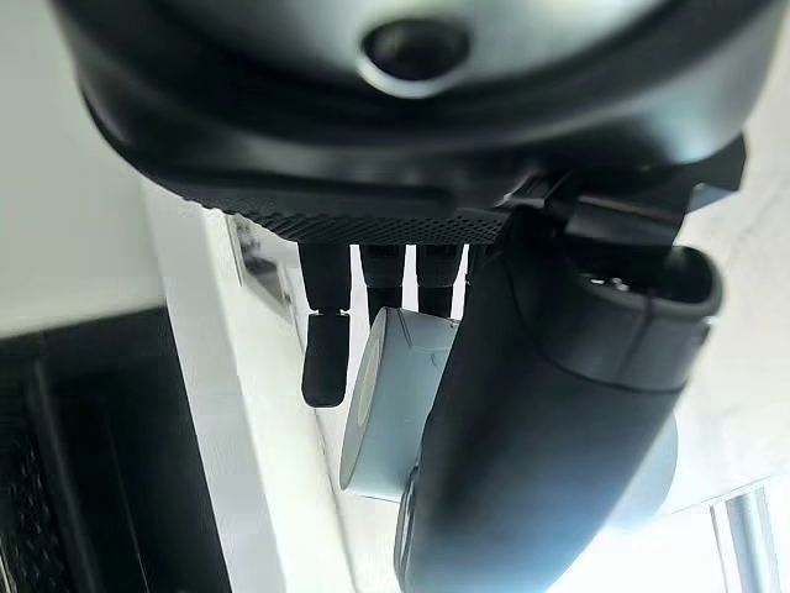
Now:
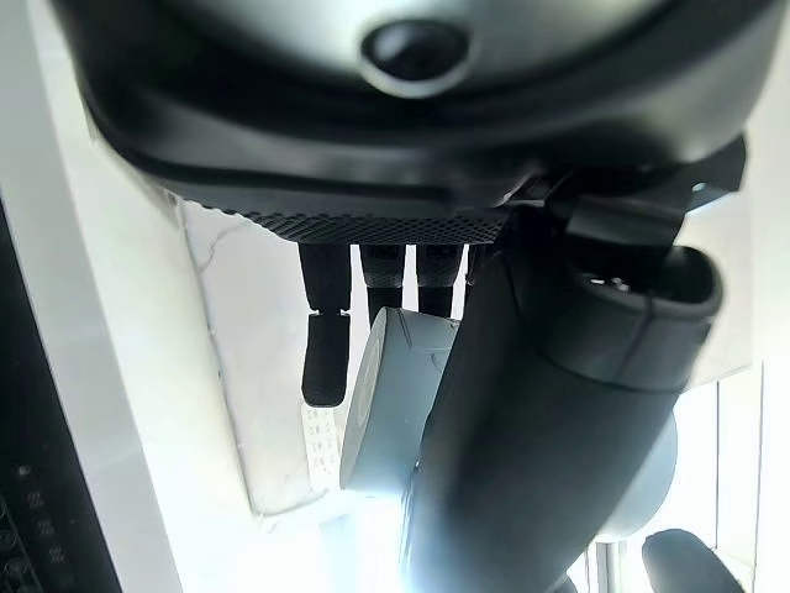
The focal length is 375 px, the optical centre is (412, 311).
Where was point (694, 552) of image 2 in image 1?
out of view
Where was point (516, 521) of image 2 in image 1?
moved
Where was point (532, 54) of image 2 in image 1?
on the gripper
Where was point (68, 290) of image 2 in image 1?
[214, 414]
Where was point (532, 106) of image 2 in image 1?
on the gripper
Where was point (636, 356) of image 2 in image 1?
on the gripper
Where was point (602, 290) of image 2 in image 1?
on the gripper
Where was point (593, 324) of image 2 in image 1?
on the gripper
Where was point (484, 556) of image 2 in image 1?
moved
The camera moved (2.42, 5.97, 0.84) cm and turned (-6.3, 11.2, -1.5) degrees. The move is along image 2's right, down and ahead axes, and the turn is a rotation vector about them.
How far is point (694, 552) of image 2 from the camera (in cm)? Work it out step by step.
In image 1: out of view, so can't triangulate
Estimated depth ~ 11.3 cm
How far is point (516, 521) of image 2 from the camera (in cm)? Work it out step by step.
In image 1: it moved, so can't triangulate
Estimated depth ~ 7.6 cm
